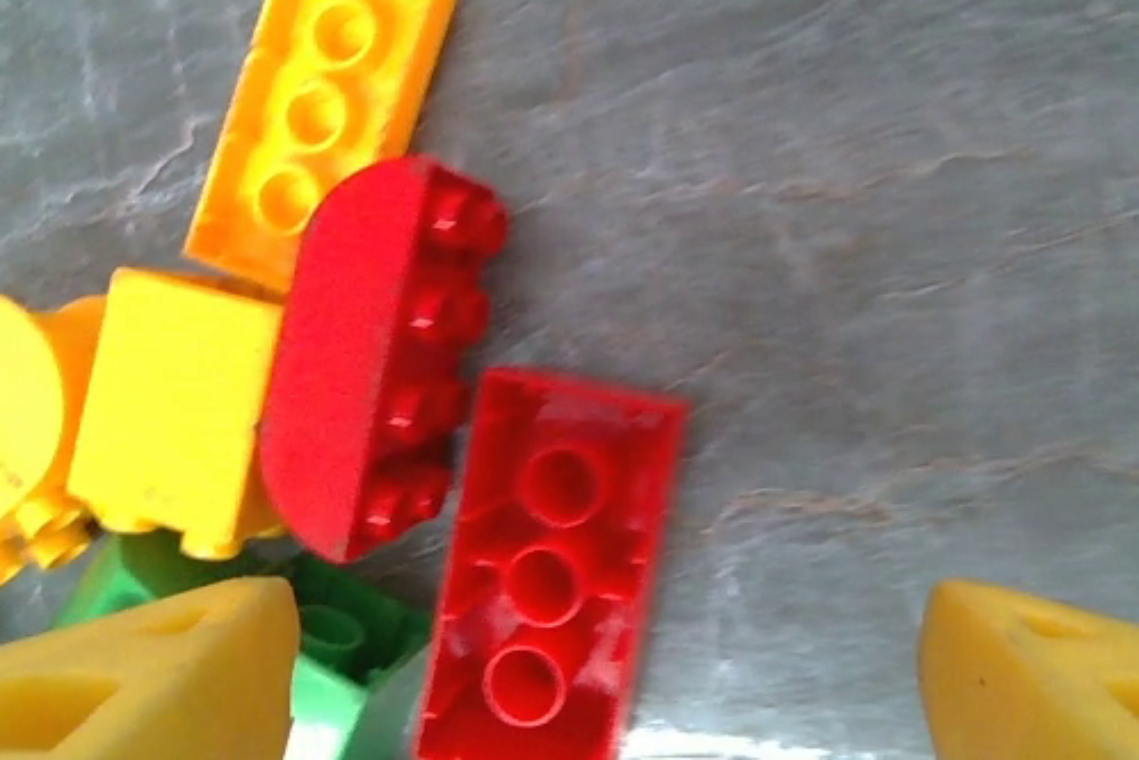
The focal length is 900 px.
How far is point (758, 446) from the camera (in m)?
0.155
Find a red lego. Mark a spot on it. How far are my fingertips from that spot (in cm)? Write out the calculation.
Where the fingertips would meet: at (613, 622), depth ≈ 9.3 cm
Red lego: at (571, 459), depth ≈ 14.3 cm
Forward = object depth - fingertip depth = 14.3 - 9.3 = 5.0 cm
Right of the fingertips ≈ -0.6 cm
Down from the fingertips ≈ -0.8 cm
Total distance = √(forward² + right² + down²) = √(5.0² + (-0.6)² + (-0.8)²) = 5.1 cm
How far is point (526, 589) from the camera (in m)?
0.140
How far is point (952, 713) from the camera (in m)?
0.087
